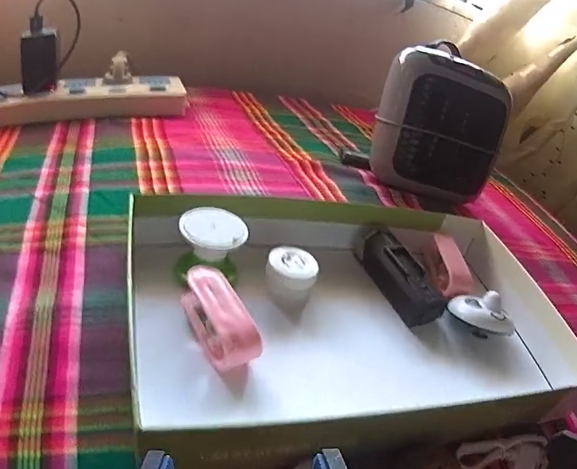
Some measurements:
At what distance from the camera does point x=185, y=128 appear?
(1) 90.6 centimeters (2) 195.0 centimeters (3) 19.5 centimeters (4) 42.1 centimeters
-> (4)
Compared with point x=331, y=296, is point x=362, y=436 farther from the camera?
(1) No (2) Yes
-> (1)
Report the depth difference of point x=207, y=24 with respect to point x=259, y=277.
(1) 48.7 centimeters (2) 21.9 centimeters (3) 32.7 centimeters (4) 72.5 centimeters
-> (3)
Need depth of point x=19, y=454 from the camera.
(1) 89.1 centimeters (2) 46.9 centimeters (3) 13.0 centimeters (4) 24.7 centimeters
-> (3)
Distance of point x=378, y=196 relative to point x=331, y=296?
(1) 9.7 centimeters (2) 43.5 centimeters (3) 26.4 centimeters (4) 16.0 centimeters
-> (4)
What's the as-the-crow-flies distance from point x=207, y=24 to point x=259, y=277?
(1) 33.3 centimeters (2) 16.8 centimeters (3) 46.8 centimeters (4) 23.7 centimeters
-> (3)
